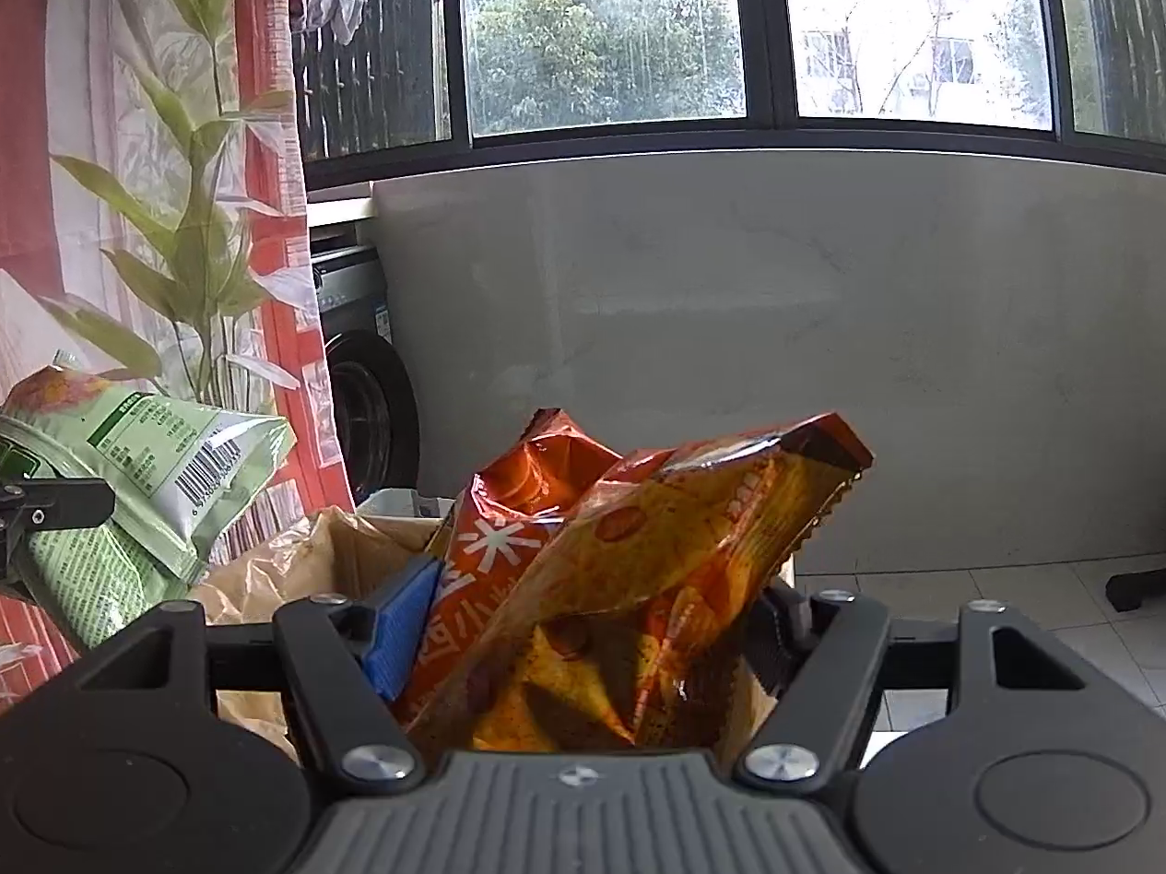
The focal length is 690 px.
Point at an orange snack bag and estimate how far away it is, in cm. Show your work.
Location: (629, 572)
Opposite edges: (560, 528), (737, 668)
Apparent size = sqrt((737 - 560)**2 + (668 - 528)**2) = 226 px
True size ~ 3.8 cm
Distance from the camera = focal length * true size / apparent size = 690 * 3.8 / 226 = 11.6 cm
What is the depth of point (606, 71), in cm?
147.1
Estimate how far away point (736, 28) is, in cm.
138.2
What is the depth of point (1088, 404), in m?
1.289
